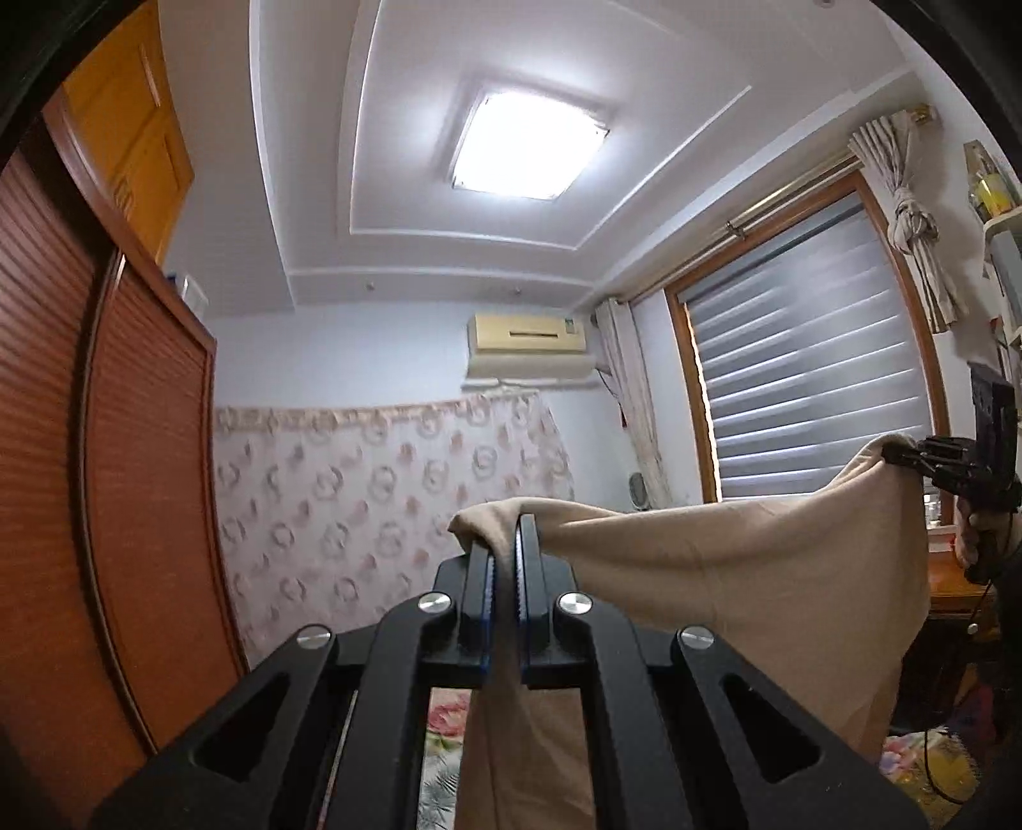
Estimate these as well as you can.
### The air conditioner at (516,347): how wide?
1. 1.47 meters 2. 0.78 meters 3. 0.41 meters 4. 2.80 meters
3. 0.41 meters

### What's the spatial distance between the floral blanket at (448,704) and the air conditioner at (516,347)?
1. 4.12 meters 2. 1.97 meters 3. 8.58 meters 4. 17.89 meters
2. 1.97 meters

### What's the camera depth reading for the floral blanket at (448,704)?
1. 1.18 meters 2. 0.25 meters 3. 2.56 meters 4. 0.55 meters
1. 1.18 meters

